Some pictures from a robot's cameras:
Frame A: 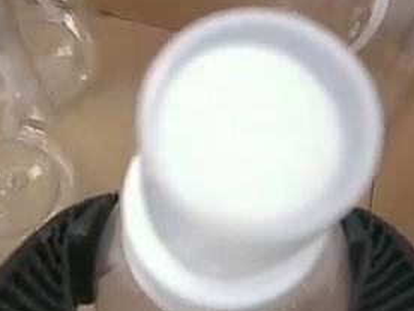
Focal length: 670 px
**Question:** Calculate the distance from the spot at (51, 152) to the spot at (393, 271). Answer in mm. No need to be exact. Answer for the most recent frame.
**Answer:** Around 127 mm.

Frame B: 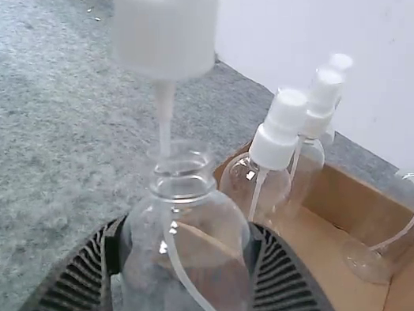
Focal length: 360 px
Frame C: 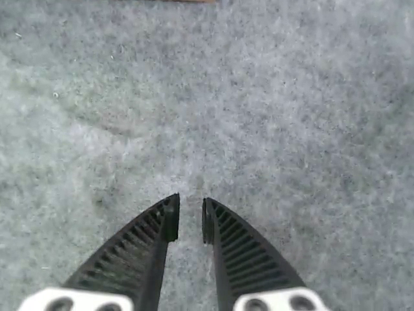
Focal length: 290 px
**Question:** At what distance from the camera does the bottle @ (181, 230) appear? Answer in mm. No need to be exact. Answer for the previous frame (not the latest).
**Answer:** Roughly 106 mm.

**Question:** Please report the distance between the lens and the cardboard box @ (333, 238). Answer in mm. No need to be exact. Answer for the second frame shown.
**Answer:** 316 mm, roughly.

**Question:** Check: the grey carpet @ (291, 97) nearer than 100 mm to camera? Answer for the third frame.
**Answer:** no

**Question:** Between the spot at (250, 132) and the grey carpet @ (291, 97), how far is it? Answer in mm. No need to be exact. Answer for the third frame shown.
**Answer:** Roughly 30 mm.

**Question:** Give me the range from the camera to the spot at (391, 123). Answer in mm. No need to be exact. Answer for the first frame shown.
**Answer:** 197 mm.

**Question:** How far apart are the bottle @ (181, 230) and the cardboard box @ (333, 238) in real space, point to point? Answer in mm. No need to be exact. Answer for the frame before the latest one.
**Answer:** Roughly 246 mm in a straight line.

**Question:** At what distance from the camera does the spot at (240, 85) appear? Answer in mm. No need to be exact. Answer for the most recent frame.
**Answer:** Close to 158 mm.

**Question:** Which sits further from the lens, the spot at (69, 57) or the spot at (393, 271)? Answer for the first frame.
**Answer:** That's the spot at (69, 57).

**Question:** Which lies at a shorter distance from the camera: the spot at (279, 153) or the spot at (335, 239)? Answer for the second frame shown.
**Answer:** The spot at (279, 153) is closer.

